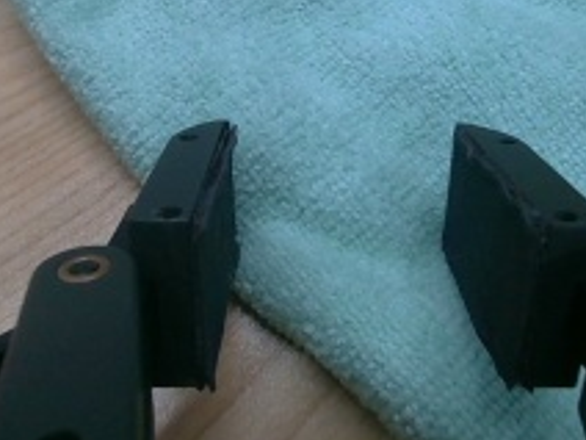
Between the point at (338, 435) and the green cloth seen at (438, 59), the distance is 6.8 cm.
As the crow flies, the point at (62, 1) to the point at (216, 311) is 7.3 cm.
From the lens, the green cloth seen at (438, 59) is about 10.7 cm away.
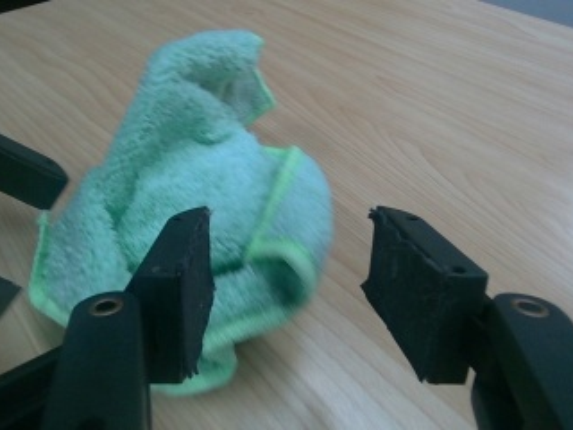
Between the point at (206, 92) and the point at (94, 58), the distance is 21.3 cm.
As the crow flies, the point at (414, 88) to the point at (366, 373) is 22.1 cm.
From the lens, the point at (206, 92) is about 15.5 cm away.
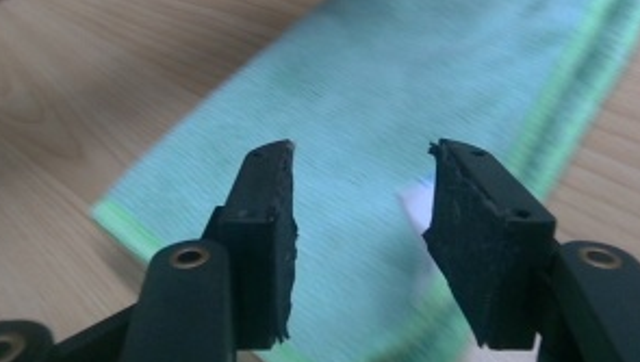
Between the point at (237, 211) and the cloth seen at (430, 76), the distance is 13.9 cm.
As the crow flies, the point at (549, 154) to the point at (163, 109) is 16.1 cm.
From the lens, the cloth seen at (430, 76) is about 19.3 cm away.
